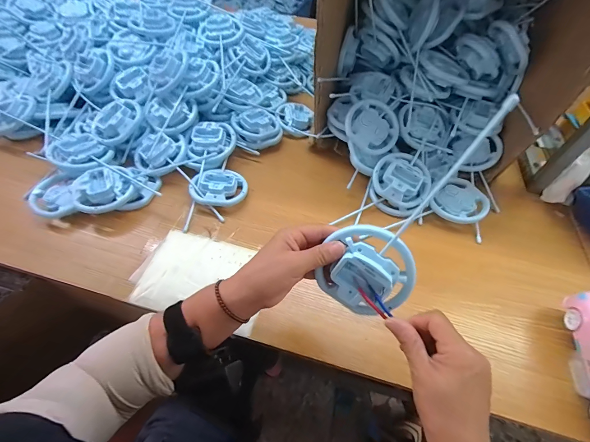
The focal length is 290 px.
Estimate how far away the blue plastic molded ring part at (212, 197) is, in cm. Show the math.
Edges: (188, 191), (248, 191)
True size ≈ 11.2 cm
Apparent size = 248 − 188 = 60 px
Distance from the camera = focal length × true size ÷ apparent size = 290 × 11.2 ÷ 60 = 54.1 cm
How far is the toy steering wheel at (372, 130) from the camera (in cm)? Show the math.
Edges: (371, 99), (371, 155)
True size ≈ 10.7 cm
Apparent size = 155 − 99 = 56 px
Distance from the camera = focal length × true size ÷ apparent size = 290 × 10.7 ÷ 56 = 55.4 cm
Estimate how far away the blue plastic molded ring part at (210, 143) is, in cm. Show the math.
Edges: (187, 145), (236, 145)
True size ≈ 9.8 cm
Apparent size = 236 − 187 = 49 px
Distance from the camera = focal length × true size ÷ apparent size = 290 × 9.8 ÷ 49 = 58.0 cm
